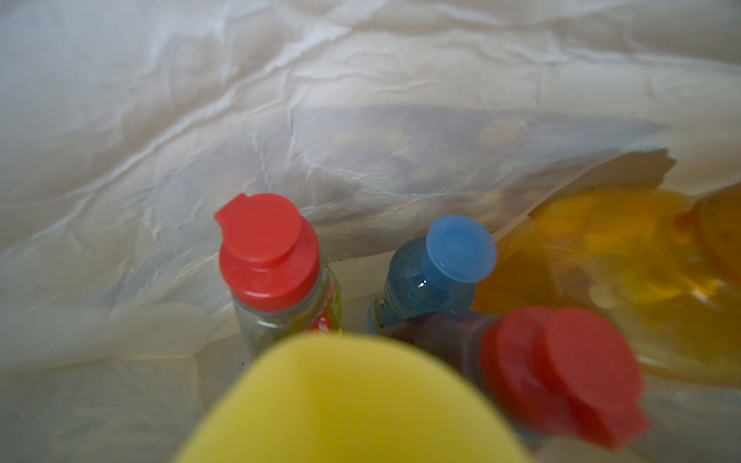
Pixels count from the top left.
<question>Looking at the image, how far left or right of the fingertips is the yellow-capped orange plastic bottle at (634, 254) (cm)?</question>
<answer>From here, 10.6 cm to the right.</answer>
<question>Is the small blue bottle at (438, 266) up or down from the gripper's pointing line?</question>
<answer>You'd move up.</answer>
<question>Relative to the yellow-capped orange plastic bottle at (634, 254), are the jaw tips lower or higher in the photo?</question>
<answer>The jaw tips are lower in the photo.</answer>
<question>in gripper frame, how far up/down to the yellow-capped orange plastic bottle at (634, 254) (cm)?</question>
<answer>Move the gripper 3.6 cm up.</answer>
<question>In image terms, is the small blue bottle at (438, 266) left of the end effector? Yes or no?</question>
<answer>No.</answer>
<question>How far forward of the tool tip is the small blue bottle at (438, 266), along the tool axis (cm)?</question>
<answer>Estimated 3.9 cm.</answer>
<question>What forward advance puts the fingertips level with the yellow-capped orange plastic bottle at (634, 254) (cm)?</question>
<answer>Looks like 2.3 cm.</answer>
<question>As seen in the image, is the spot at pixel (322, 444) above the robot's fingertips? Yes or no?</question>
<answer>No.</answer>
